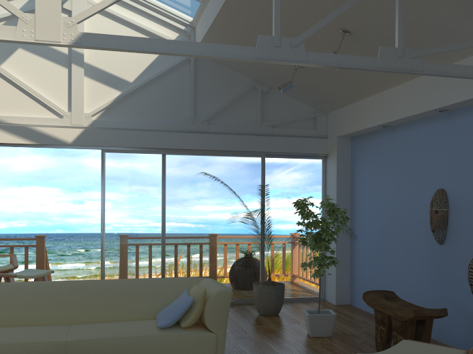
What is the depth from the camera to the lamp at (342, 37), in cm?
545.3
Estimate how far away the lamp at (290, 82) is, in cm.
678.4
